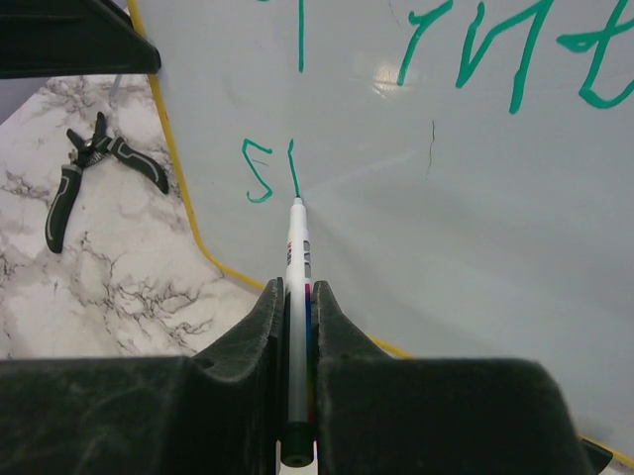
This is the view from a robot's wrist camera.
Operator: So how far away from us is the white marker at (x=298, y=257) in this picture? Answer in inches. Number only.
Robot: 6.3
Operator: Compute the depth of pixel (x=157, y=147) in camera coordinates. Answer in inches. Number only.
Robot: 15.7
